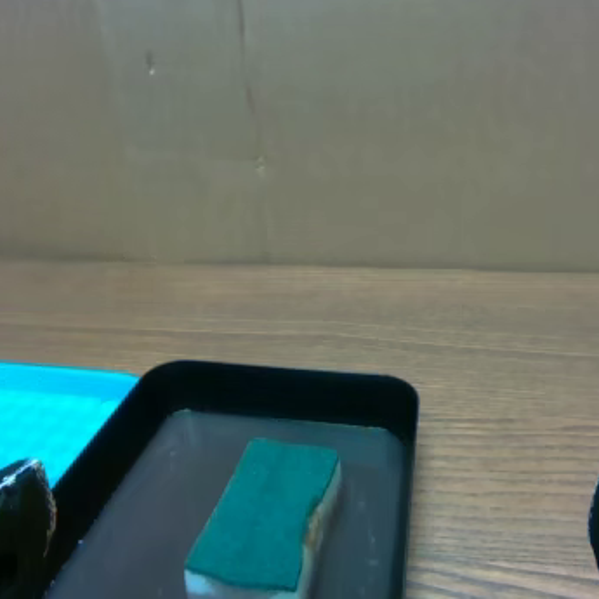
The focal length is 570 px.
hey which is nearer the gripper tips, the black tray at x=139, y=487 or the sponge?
sponge
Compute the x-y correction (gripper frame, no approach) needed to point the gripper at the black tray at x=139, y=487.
left: 111 mm and down: 186 mm
